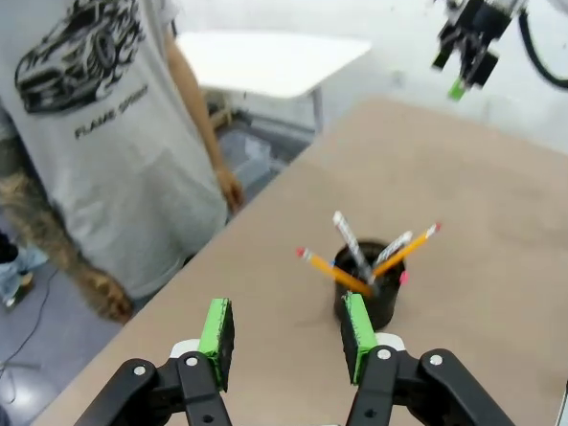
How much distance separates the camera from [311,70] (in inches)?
40.98

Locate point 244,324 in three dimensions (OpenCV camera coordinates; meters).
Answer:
(-0.052, 0.148, 0.445)

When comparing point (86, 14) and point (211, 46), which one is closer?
point (86, 14)

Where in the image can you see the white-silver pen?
(347, 239)

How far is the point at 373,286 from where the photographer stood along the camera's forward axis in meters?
0.36

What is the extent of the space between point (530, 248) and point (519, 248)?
0.02m

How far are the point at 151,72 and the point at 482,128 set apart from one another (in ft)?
2.36

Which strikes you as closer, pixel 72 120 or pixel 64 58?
pixel 64 58

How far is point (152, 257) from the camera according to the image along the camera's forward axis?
1.986 ft

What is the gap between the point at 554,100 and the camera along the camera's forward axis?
1.26 m

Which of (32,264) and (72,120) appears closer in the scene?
(72,120)

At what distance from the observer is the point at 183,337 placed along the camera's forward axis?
0.44 meters

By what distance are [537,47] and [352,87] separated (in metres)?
1.09

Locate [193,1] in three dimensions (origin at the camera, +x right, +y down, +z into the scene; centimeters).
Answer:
(-63.2, -151.7, 210.7)

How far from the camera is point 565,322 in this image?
362 mm

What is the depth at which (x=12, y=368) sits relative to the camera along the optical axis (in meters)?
1.18

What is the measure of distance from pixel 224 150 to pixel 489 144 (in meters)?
1.75

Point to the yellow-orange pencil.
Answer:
(326, 268)

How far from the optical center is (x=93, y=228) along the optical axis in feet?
1.70

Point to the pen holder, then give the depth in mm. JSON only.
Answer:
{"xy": [384, 301], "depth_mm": 365}
